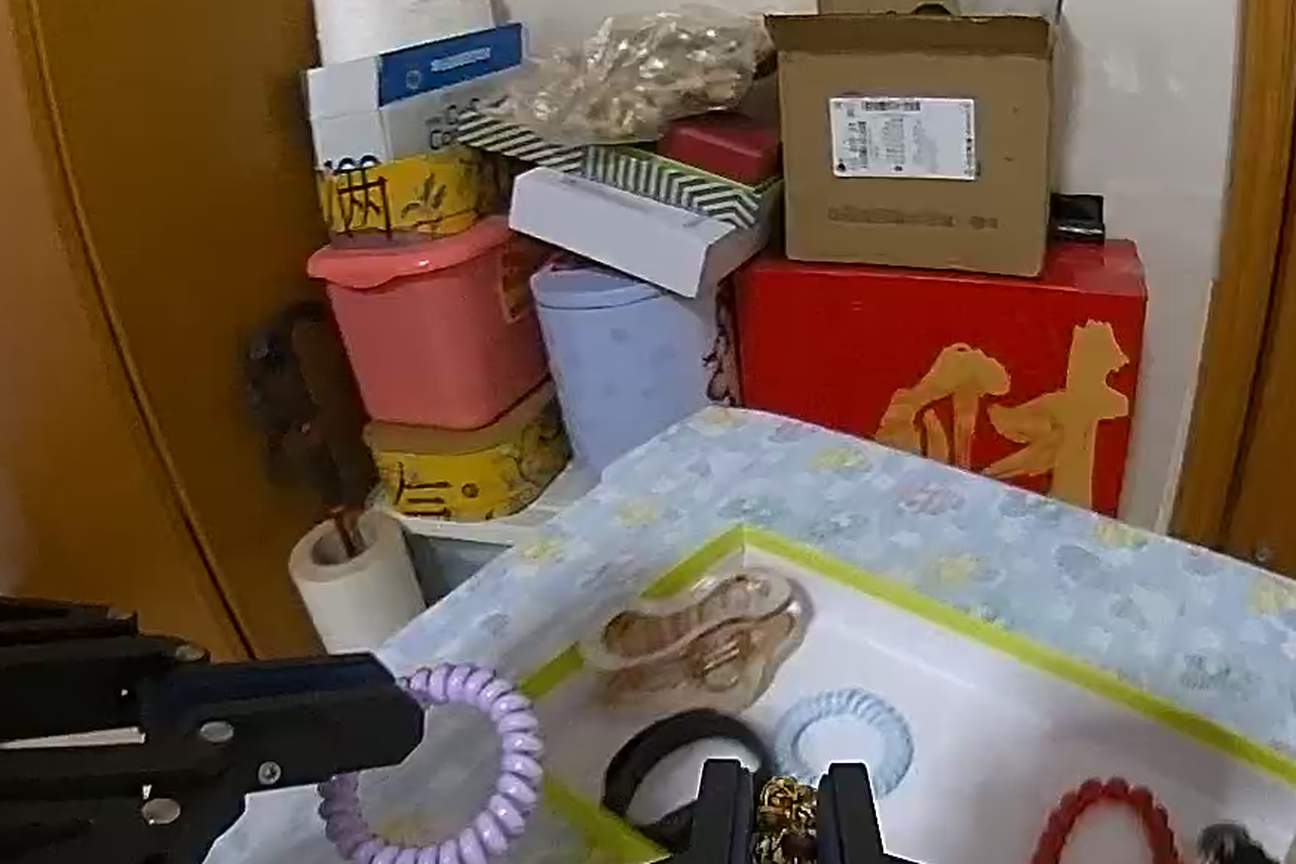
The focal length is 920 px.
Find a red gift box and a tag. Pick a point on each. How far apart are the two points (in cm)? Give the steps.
Red gift box: pixel (1007, 379), depth ~ 85.3 cm
Tag: pixel (925, 137), depth ~ 74.2 cm
Offset across the image ~ 21.9 cm
Depth offset = 85.3 - 74.2 = 11.1 cm
Straight-line distance = sqrt(offset across the image**2 + depth offset**2) = sqrt(21.9**2 + 11.1**2) = 24.6 cm
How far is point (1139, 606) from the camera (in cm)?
40.4
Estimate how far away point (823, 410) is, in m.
0.926
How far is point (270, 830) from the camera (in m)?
0.328
